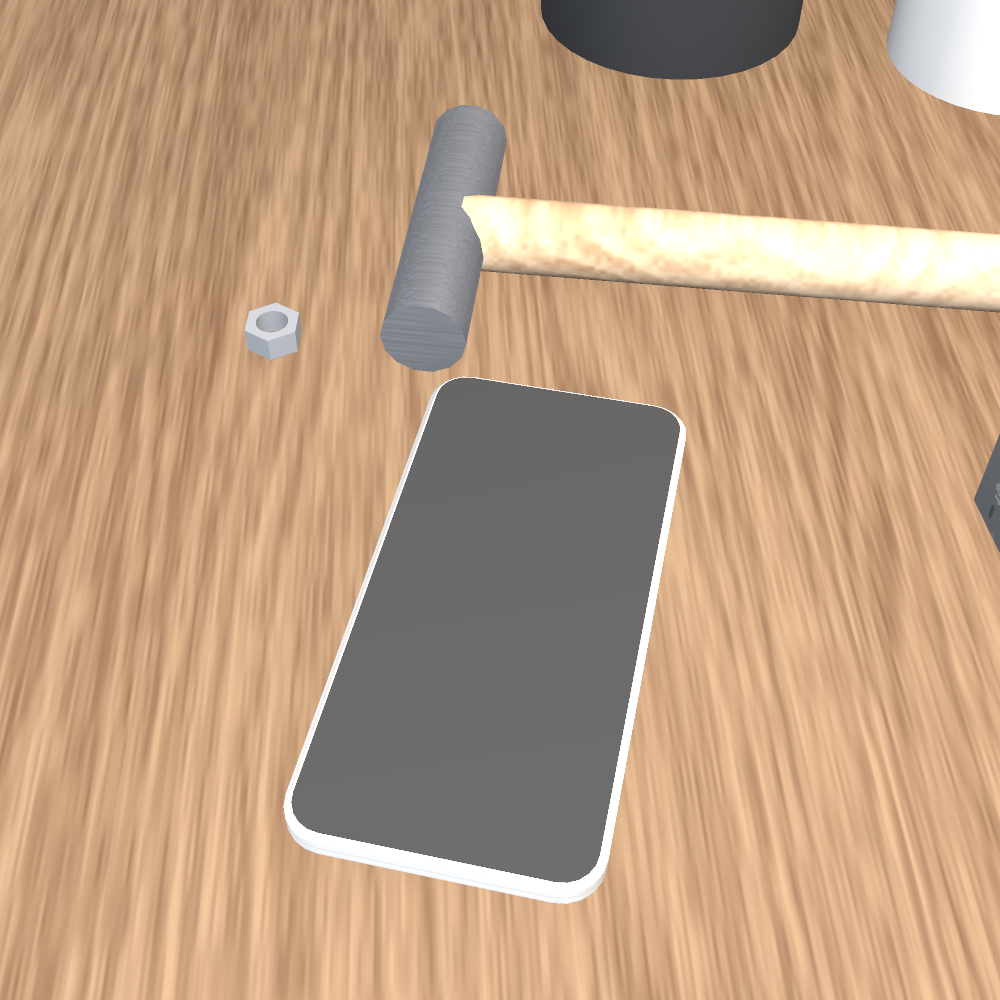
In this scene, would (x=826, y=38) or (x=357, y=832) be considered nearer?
(x=357, y=832)

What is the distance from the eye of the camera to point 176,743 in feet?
1.132

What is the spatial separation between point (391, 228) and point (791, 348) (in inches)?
5.74

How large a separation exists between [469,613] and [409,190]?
0.199 metres

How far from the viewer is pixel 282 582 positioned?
0.379m

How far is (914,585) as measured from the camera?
1.246 ft

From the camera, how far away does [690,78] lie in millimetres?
549

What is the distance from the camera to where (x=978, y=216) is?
0.491 m

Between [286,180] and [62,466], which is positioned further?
[286,180]

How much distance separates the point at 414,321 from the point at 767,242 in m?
0.117

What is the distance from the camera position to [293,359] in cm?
43.9

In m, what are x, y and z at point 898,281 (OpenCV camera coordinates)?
(0.128, -0.070, 0.441)

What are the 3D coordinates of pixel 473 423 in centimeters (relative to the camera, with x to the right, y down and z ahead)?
(-0.8, -2.3, 40.9)

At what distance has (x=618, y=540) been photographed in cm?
37.9

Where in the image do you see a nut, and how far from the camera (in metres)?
(269, 323), 0.445 metres

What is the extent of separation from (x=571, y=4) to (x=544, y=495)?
0.252m

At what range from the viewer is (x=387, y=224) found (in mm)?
486
